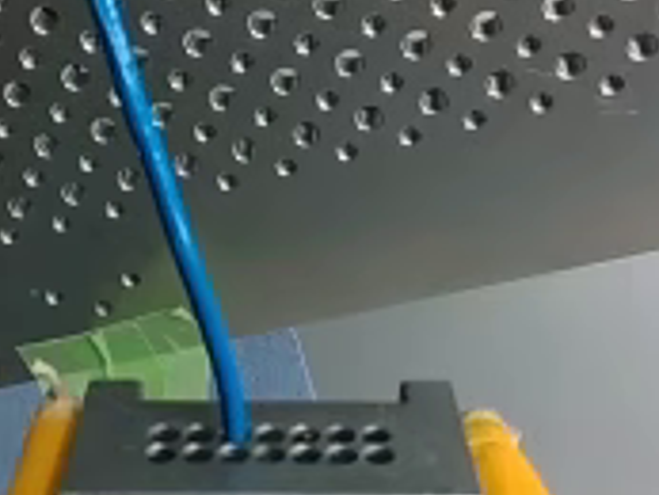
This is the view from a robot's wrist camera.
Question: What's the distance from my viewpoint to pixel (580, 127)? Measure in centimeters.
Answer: 34.9 cm

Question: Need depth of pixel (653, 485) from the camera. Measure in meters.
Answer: 0.504 m

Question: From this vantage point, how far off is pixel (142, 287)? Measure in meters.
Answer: 0.394 m

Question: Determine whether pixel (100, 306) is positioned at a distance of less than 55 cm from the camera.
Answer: Yes

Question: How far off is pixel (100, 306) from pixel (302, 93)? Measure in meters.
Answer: 0.116 m

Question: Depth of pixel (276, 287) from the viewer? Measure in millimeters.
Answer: 392 mm

